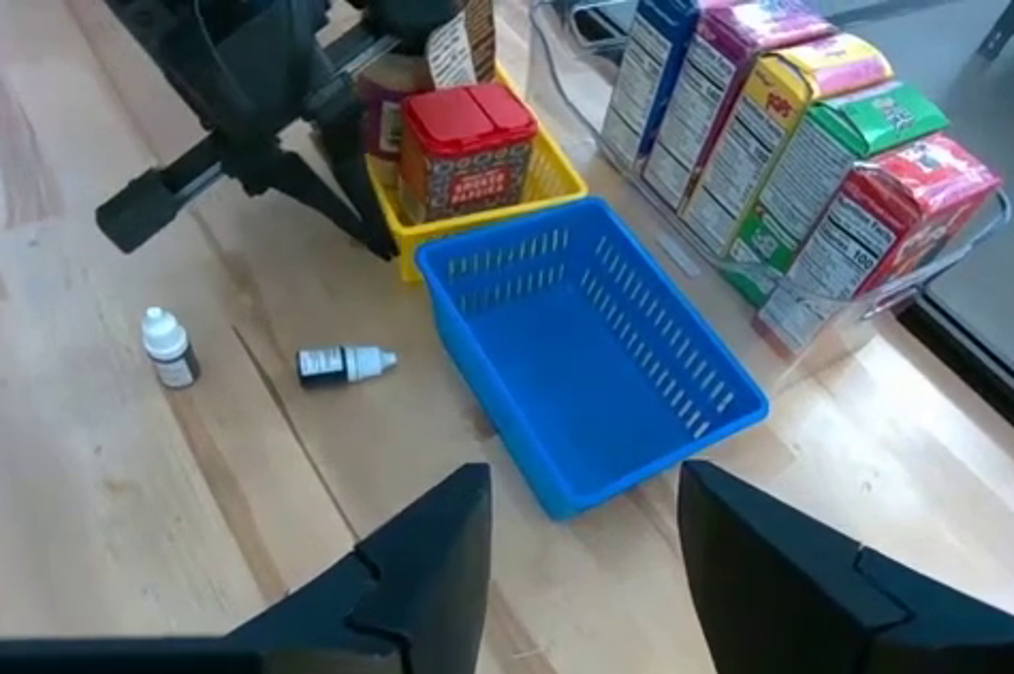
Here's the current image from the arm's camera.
Camera-to-yellow tray at pixel (553, 184) range?
Answer: The depth is 40.6 cm.
Tell me how wide the red pack at pixel (468, 124) is.
Answer: Roughly 7.2 cm.
Estimate how far from the lens the blue basket at pixel (607, 376) is.
Answer: About 38.1 cm from the camera.
what is distance of the red pack at pixel (468, 124) to the camera
Answer: Close to 35.5 cm.
